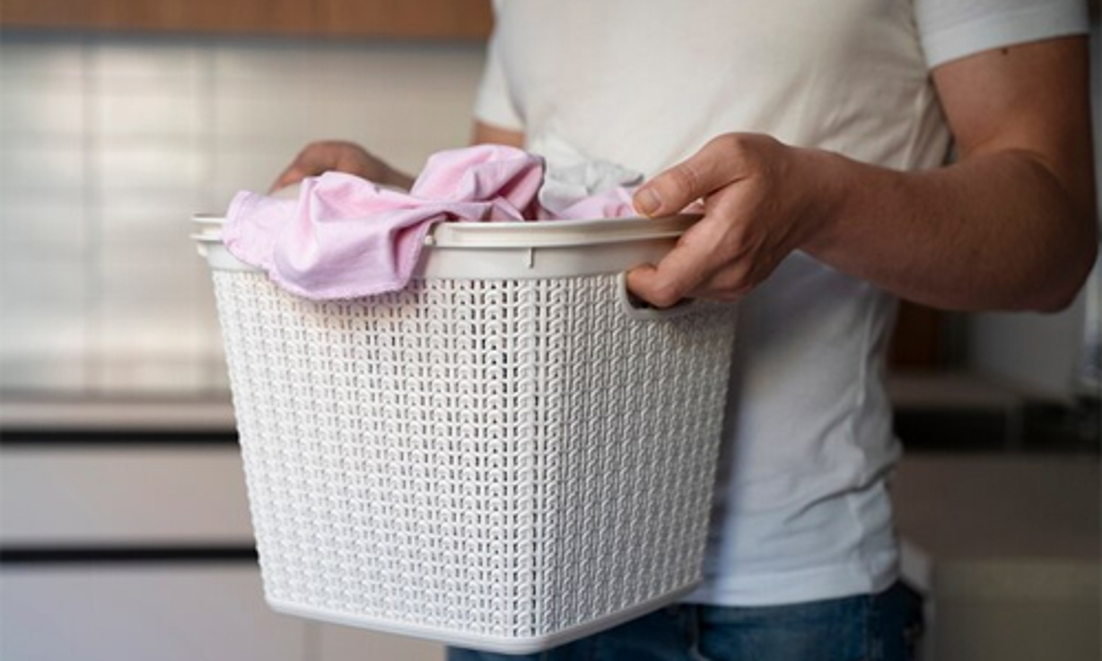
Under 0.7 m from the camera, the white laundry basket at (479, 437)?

no

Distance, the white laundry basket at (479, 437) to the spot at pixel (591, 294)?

0.13 m

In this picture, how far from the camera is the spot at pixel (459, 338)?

1.63 m

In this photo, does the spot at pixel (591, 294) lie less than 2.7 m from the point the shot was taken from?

yes

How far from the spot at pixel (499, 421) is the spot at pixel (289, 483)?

0.21 m

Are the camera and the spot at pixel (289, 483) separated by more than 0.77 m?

yes

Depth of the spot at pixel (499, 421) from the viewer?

1.65 m

